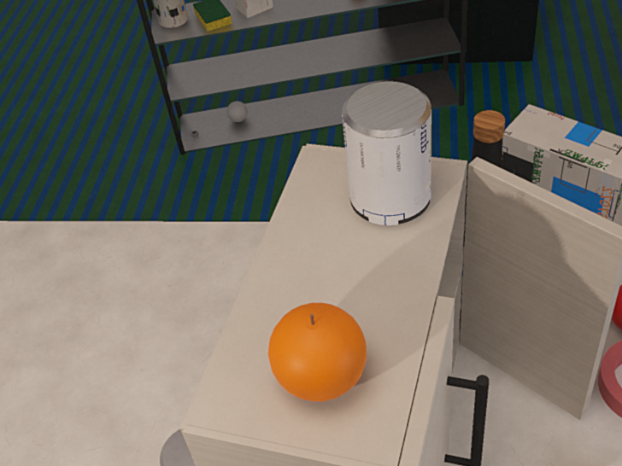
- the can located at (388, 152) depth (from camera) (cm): 66.9
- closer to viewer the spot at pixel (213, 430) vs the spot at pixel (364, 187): spot at pixel (213, 430)
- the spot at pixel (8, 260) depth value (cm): 117.2
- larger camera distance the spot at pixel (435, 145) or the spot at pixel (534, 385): spot at pixel (435, 145)
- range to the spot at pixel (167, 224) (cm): 119.1
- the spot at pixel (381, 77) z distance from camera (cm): 245.0
